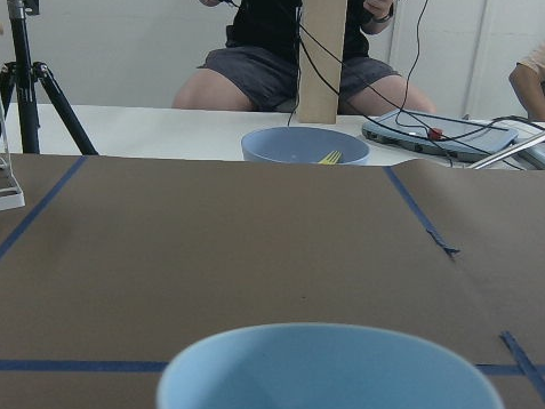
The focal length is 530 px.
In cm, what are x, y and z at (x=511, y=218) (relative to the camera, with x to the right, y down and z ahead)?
(25.9, 1.5, 57.6)

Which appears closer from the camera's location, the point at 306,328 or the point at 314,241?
the point at 306,328

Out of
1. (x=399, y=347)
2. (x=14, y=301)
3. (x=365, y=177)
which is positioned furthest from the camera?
(x=365, y=177)

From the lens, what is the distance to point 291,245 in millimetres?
497

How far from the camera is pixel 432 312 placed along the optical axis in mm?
407

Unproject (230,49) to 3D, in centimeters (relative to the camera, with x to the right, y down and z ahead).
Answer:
(-12.4, -45.3, 155.1)

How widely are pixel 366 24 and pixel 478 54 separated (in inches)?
50.94

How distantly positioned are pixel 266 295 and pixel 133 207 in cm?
21.0

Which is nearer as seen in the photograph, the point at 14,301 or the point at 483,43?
the point at 14,301

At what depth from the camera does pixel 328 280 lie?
44.3cm

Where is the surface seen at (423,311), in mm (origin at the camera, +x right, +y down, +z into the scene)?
(116, 82, 408)

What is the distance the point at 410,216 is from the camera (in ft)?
1.868

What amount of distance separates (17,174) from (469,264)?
0.505 m

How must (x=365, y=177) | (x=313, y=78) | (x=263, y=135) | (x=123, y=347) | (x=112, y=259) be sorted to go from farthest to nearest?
1. (x=313, y=78)
2. (x=263, y=135)
3. (x=365, y=177)
4. (x=112, y=259)
5. (x=123, y=347)

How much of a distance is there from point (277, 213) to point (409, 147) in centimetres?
64.2

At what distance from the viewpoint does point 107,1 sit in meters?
2.378

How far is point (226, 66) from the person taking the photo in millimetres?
1481

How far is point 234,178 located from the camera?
0.642 metres

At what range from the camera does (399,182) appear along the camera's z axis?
2.169 ft

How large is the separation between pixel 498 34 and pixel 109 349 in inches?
104.92

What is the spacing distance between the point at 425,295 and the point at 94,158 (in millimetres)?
456

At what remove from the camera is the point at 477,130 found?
1.182 meters

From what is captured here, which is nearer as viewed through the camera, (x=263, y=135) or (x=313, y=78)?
(x=263, y=135)
